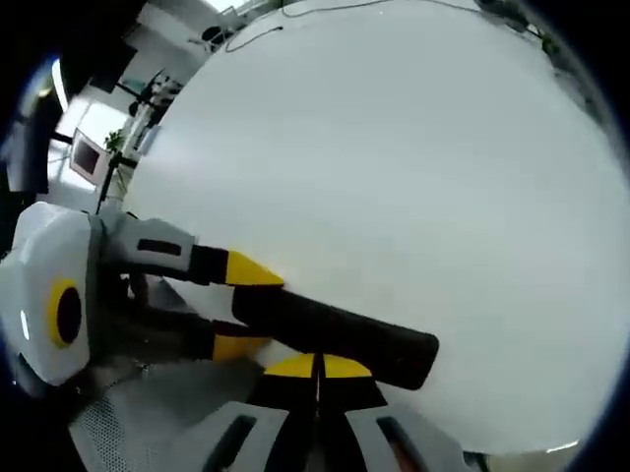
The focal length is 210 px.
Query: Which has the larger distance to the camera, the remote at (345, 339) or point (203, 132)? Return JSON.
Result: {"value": "point (203, 132)"}
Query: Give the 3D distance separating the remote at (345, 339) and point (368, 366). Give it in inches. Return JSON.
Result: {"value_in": 1}
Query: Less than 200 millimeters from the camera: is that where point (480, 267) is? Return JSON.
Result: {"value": true}
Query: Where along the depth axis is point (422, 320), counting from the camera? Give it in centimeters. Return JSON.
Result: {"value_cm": 11}
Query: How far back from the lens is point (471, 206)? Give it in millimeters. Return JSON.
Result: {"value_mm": 108}
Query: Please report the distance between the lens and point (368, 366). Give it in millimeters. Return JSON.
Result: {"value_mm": 110}
